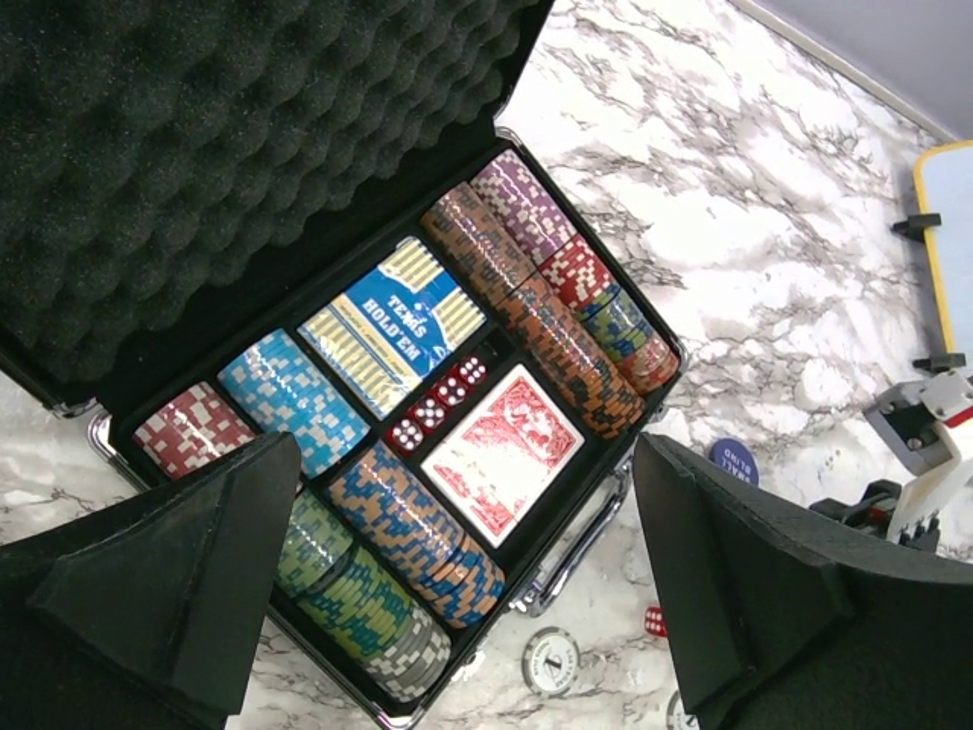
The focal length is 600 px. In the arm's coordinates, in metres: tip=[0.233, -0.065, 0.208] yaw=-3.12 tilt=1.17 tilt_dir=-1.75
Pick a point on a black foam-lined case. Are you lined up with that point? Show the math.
Black foam-lined case: pixel (215, 160)
Going straight down, the gripper lands at: (333, 485)
Offset right in the image ≈ -0.068 m
Offset up in the image ≈ 0.110 m
Image right, in the arm's axes = (cos(yaw), sin(yaw)) = (cos(-3.12), sin(-3.12)) = (-1.000, -0.022)
Image up, in the arm's axes = (-sin(yaw), cos(yaw)) = (0.022, -1.000)
Move = offset right * image right + offset up * image up = -0.068 * (-1.000, -0.022) + 0.110 * (0.022, -1.000) = (0.070, -0.109) m
Goal = tip + move = (0.233, -0.065) + (0.070, -0.109) = (0.303, -0.174) m
Length of the move = sqrt(0.070^2 + (-0.109)^2) = 0.130 m
Lined up (within 0.02 m)? 0.130 >= 0.02, so no
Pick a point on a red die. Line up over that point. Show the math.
Red die: pixel (403, 434)
Going straight down, the gripper lands at: (333, 485)
Offset right in the image ≈ 0.038 m
Offset up in the image ≈ 0.029 m
Image right, in the arm's axes = (cos(yaw), sin(yaw)) = (cos(-3.12), sin(-3.12)) = (-1.000, -0.022)
Image up, in the arm's axes = (-sin(yaw), cos(yaw)) = (0.022, -1.000)
Move = offset right * image right + offset up * image up = 0.038 * (-1.000, -0.022) + 0.029 * (0.022, -1.000) = (-0.037, -0.030) m
Goal = tip + move = (0.233, -0.065) + (-0.037, -0.030) = (0.196, -0.095) m
Length of the move = sqrt((-0.037)^2 + (-0.030)^2) = 0.048 m
Lined up before the move (within 0.02 m)? 0.048 >= 0.02, so no
